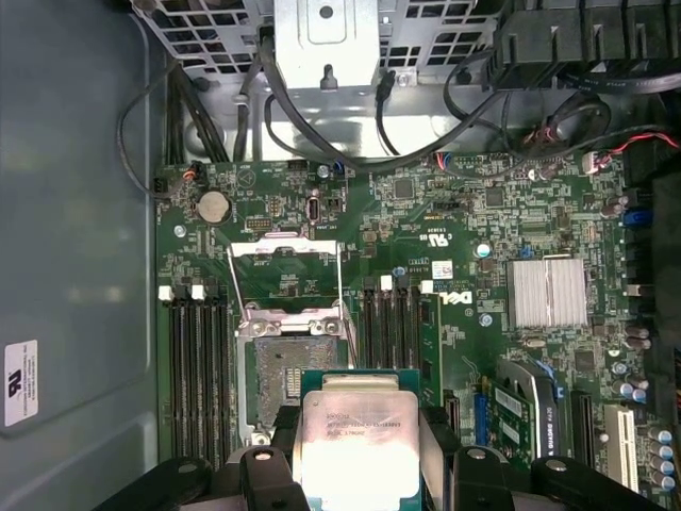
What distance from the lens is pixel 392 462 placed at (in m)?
0.153

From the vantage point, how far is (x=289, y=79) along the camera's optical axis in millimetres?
194

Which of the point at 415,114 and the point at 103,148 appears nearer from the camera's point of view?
the point at 103,148

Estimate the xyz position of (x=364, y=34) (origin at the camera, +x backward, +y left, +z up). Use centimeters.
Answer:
(-19.5, -1.2, 10.5)

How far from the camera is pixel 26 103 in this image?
16.2 cm

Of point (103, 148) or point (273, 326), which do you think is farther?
point (273, 326)

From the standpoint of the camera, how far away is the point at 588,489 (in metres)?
0.096

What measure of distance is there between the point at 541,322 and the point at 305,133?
17.8 centimetres

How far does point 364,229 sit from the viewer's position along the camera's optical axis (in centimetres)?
27.2

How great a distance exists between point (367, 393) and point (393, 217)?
0.470ft

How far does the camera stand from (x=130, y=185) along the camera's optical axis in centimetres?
24.9

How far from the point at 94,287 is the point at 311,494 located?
145 millimetres

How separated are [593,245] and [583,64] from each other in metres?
0.116

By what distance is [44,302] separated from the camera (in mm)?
174

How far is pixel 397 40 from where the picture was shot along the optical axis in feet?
0.823

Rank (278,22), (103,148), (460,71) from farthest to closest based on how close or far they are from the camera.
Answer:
(460,71) → (103,148) → (278,22)

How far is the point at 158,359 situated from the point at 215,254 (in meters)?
0.076

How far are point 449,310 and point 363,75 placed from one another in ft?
0.493

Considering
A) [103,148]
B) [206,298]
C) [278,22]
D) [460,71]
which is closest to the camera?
[278,22]

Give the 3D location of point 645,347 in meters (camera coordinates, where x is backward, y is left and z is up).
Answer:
(-0.256, -0.189, -0.054)

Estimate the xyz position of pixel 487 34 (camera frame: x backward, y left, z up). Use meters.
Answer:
(-0.246, -0.088, 0.133)

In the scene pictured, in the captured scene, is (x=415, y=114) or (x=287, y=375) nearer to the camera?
(x=287, y=375)

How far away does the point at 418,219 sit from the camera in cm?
27.1
